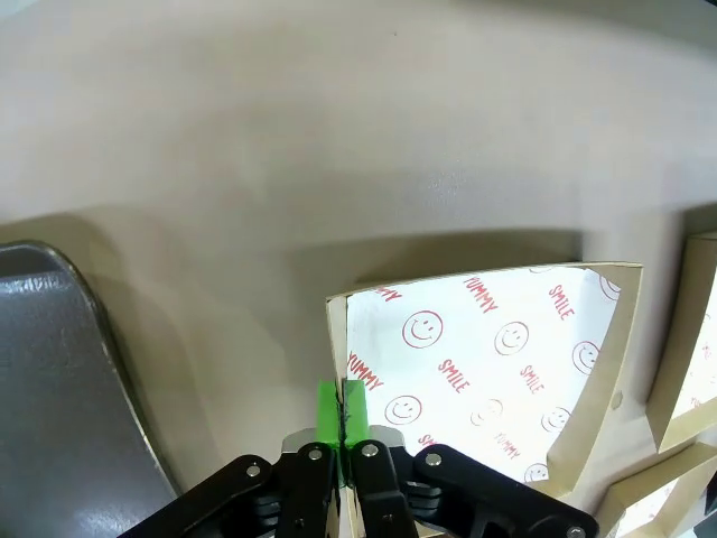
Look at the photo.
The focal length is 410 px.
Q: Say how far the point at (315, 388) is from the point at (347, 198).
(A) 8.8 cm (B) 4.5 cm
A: A
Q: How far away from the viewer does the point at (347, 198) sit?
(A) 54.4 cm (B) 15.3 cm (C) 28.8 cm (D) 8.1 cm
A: B
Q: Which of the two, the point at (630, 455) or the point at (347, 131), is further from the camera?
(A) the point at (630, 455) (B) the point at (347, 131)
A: A
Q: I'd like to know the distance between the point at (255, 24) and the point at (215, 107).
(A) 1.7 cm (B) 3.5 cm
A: B
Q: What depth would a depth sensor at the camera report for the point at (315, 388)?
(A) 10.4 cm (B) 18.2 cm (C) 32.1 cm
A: B
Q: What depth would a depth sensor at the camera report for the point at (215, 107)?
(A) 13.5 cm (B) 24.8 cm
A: A
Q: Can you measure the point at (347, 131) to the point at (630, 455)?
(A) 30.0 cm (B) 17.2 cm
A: A
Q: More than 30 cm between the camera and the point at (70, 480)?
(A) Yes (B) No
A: B
